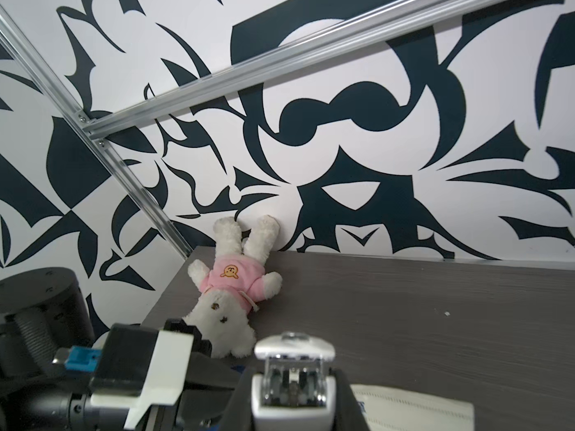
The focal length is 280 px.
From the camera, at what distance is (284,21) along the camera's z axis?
40.3 cm

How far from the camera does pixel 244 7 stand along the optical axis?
0.412m

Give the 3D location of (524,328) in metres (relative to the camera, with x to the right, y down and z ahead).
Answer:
(0.362, 0.160, 0.396)

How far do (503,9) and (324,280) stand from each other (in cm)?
49.5

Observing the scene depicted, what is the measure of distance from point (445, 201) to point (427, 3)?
0.922 ft

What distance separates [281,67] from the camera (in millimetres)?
421

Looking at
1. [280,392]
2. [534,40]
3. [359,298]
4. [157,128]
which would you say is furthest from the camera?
[157,128]

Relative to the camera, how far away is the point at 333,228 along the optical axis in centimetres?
62.1

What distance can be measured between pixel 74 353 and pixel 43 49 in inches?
27.04

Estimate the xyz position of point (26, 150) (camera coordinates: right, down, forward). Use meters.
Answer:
(-0.553, -0.128, 0.620)

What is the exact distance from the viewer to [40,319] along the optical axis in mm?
195

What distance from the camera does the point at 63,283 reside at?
8.41 inches

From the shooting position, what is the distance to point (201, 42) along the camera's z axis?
47.3cm

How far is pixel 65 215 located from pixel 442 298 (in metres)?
0.832

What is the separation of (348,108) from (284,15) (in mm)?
152

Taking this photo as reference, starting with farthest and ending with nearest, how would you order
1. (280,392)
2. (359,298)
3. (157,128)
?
(157,128)
(359,298)
(280,392)

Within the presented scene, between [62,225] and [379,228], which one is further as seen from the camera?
[62,225]

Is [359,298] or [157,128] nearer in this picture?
[359,298]

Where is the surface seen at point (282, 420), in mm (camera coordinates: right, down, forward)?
(-1, 49, 68)

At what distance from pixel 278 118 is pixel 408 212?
294 millimetres

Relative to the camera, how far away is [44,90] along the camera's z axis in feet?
2.126

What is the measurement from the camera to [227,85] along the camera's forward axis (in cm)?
47.6

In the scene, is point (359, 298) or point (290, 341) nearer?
point (290, 341)
